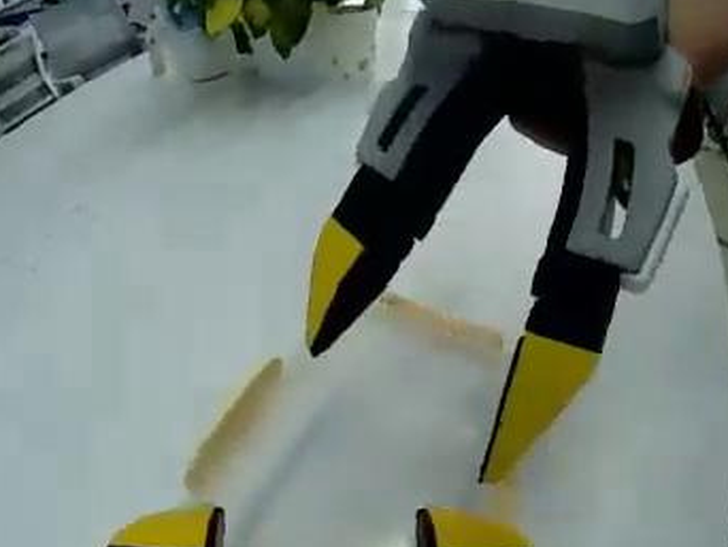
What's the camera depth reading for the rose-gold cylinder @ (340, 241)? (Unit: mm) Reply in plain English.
I can't tell, because I don't see any rose-gold cylinder.

Give a pixel on a broad white tabletop, and its distance along the optical axis in mm.
(11, 350), 287 millimetres

Where along the depth axis is pixel (192, 518), counting from the camera? (Unit: mm) Reply in plain English.
Judging by eye, pixel (192, 518) is 95 millimetres from the camera.

